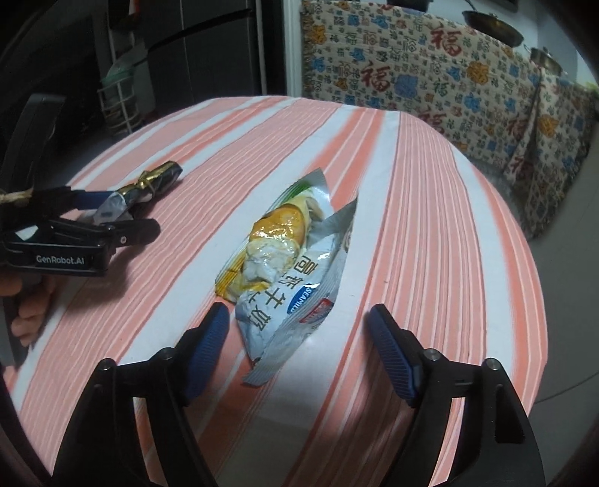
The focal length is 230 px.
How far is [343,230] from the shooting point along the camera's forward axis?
10.8cm

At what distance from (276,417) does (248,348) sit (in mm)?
35

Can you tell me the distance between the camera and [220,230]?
15.2 centimetres

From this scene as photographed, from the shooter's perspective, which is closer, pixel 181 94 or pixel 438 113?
pixel 438 113

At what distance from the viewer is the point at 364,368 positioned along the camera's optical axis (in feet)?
0.31

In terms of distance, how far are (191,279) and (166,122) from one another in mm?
393

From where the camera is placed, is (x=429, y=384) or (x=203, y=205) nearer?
(x=429, y=384)

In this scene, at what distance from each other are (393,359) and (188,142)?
12.63 inches

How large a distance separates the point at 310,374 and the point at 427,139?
31.2cm

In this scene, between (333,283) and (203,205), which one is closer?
(333,283)

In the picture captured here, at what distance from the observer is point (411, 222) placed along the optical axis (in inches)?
6.03

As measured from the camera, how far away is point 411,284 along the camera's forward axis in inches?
4.75

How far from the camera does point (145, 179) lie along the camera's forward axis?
0.17 m

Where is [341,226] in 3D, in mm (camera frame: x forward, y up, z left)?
(110, 10, -21)

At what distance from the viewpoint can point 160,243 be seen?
14.5 centimetres

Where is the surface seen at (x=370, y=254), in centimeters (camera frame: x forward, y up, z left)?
(13.7, -0.5, -4.5)

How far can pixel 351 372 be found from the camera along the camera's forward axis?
3.65 inches
